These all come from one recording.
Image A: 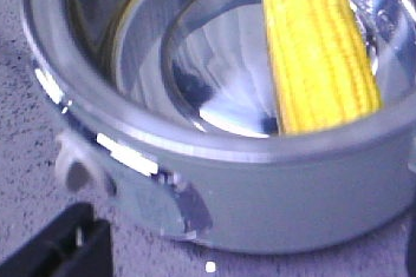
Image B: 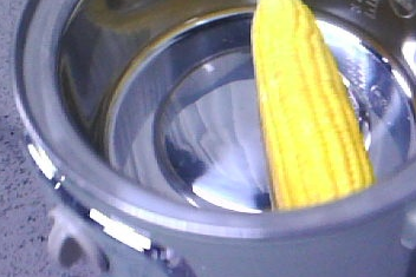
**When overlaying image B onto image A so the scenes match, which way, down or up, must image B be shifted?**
Up.

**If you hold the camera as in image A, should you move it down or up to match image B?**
Up.

